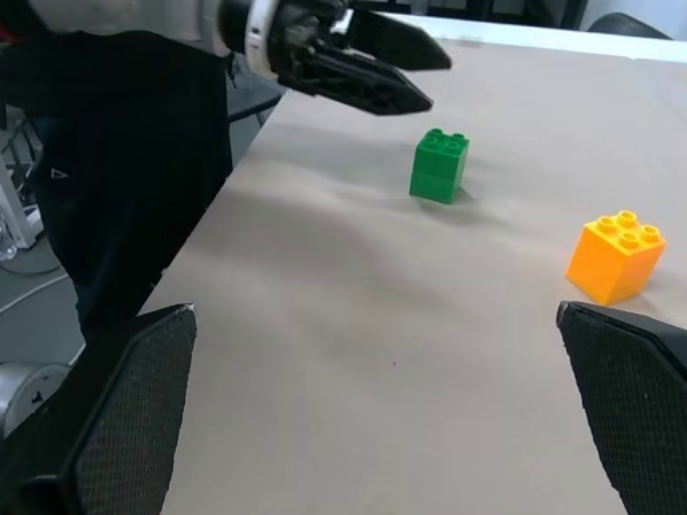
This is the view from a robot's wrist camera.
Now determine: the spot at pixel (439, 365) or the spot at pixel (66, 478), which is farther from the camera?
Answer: The spot at pixel (439, 365)
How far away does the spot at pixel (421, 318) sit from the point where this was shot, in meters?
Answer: Approx. 0.280 metres
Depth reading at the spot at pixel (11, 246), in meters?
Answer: Approx. 1.339 metres
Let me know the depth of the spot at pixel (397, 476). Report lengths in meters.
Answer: Approx. 0.206 metres
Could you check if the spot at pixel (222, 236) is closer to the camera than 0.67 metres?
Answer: Yes
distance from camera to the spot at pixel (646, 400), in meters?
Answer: Approx. 0.076 metres
